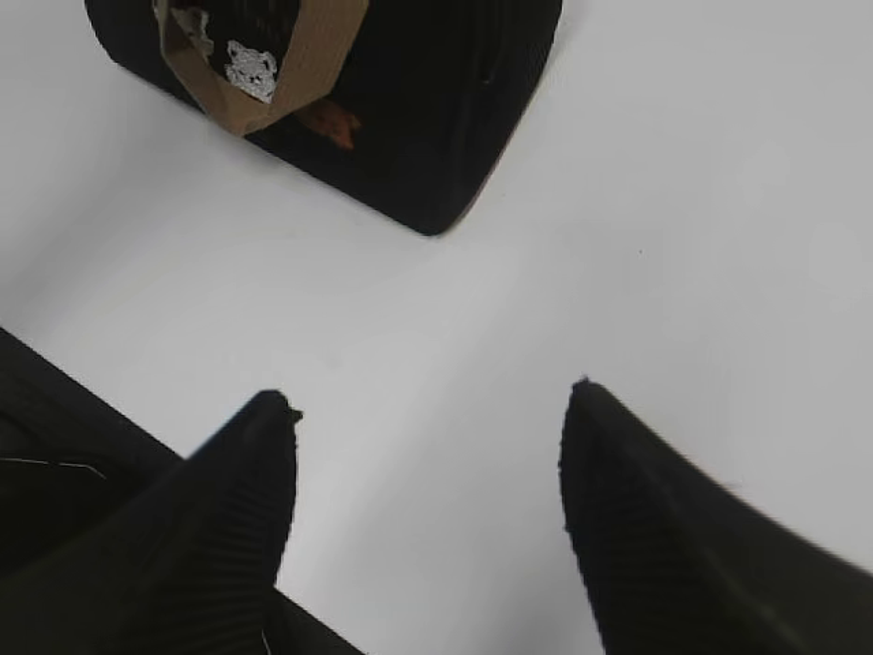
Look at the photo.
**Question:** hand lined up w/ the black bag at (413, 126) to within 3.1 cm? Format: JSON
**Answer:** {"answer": true}

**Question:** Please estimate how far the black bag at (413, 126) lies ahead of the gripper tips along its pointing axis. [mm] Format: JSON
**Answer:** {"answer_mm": 226}

